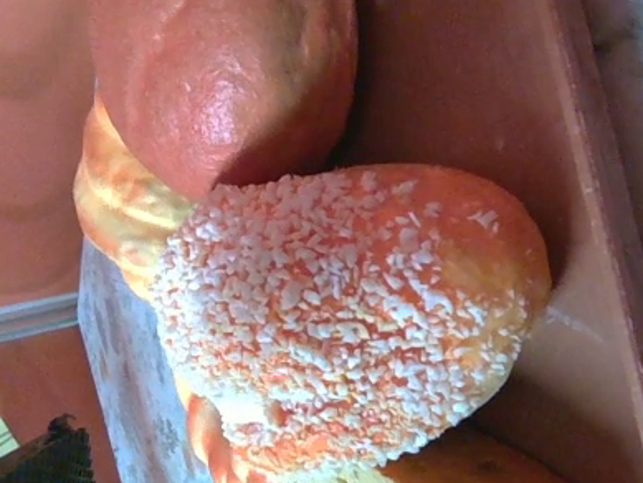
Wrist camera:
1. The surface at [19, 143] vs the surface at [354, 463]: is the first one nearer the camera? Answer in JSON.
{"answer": false}
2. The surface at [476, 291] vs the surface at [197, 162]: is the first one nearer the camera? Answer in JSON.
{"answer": true}
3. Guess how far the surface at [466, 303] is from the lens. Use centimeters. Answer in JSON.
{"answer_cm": 9.7}
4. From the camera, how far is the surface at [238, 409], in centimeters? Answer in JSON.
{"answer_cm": 11.4}
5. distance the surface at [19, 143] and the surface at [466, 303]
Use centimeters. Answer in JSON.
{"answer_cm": 58.8}
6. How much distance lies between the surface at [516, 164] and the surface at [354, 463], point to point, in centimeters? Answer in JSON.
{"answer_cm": 6.0}
